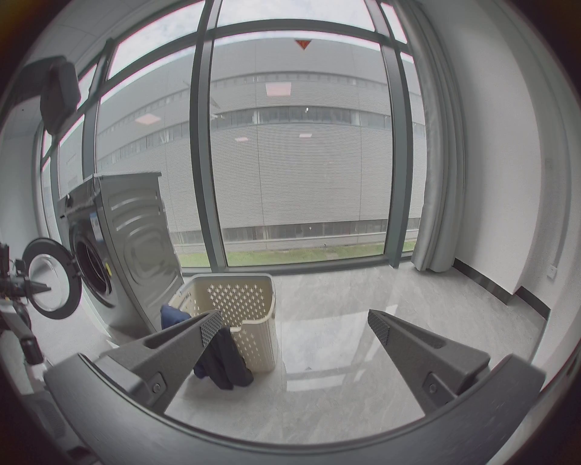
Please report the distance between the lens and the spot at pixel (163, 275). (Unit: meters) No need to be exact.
0.67 meters.
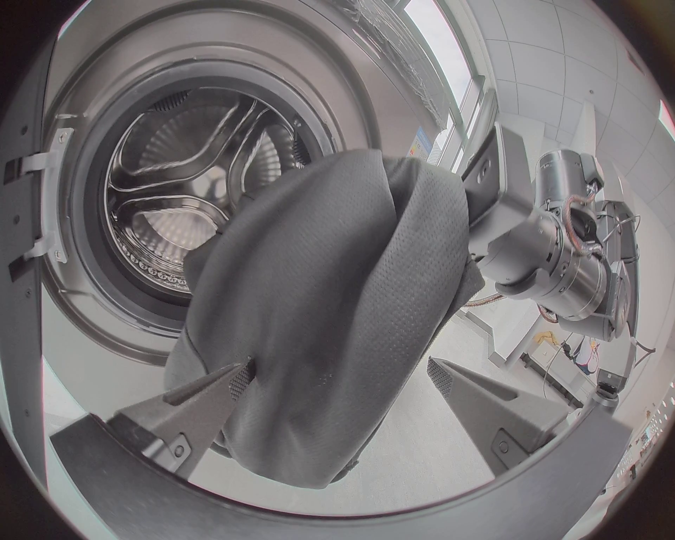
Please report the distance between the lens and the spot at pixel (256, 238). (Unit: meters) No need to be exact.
0.09 meters.
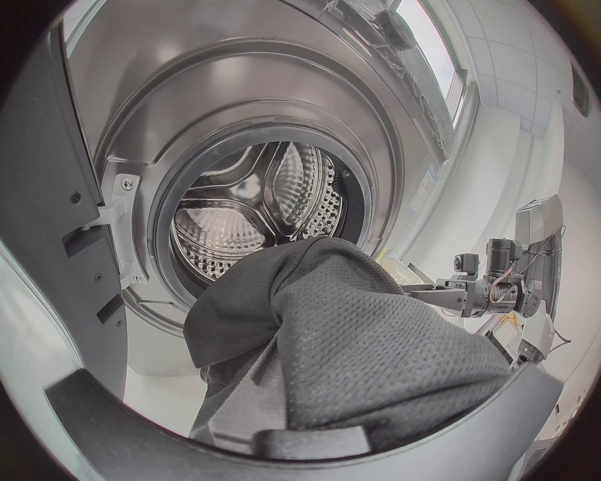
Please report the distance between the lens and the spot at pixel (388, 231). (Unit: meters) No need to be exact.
0.31 meters.
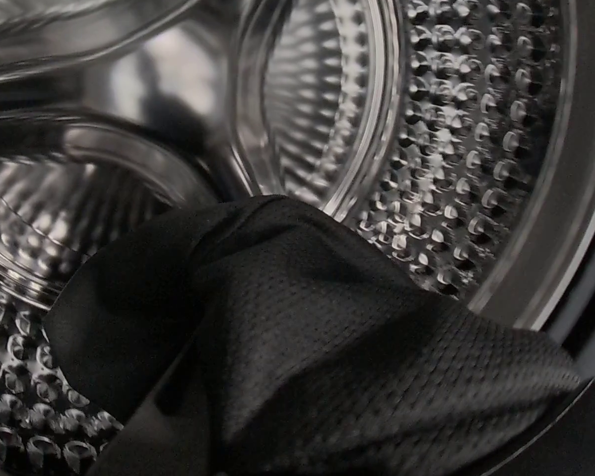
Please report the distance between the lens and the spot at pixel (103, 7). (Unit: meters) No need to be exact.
0.08 meters.
